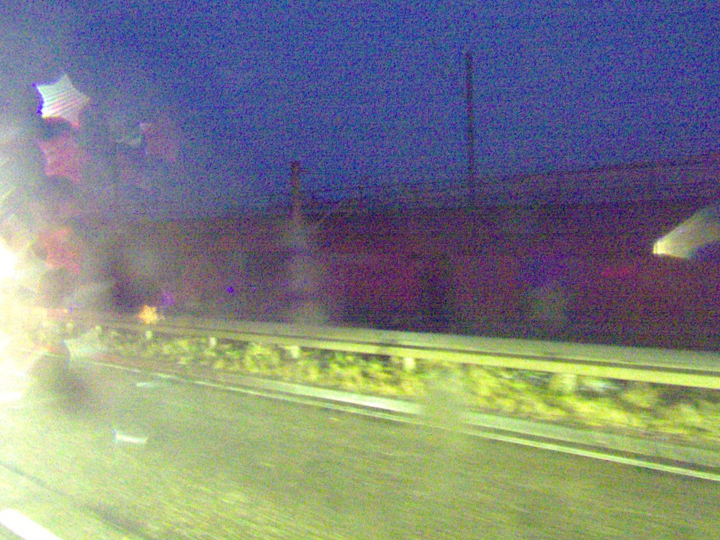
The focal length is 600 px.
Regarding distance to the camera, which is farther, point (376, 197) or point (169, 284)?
point (169, 284)

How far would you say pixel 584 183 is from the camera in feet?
80.1

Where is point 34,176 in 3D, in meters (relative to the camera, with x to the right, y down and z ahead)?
(-9.43, -2.64, 17.22)

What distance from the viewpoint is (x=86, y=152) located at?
4282 cm

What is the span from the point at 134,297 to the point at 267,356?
4519cm

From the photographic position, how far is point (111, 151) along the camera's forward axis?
4461 centimetres

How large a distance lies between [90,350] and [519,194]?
19.9m

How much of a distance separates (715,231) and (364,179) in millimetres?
9146

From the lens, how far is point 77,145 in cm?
4235

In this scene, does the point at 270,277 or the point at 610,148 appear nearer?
the point at 610,148

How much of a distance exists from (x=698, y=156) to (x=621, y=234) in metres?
7.60

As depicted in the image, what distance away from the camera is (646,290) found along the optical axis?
75.3ft

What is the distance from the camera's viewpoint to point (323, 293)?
114 feet

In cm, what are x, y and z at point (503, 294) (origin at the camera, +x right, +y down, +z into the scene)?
(635, 107, 2700)

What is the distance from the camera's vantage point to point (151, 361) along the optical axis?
968cm

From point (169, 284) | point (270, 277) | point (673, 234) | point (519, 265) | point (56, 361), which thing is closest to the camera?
point (56, 361)

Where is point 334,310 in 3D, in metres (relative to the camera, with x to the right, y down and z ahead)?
(-1.47, 2.23, 34.33)

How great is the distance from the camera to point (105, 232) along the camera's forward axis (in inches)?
1311

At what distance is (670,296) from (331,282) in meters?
17.7

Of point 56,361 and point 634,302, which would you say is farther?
point 634,302

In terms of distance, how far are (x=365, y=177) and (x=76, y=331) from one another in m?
8.96

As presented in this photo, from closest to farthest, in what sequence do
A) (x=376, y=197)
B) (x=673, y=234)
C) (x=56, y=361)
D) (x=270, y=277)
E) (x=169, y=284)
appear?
(x=56, y=361), (x=673, y=234), (x=376, y=197), (x=270, y=277), (x=169, y=284)

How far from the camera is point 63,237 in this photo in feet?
119
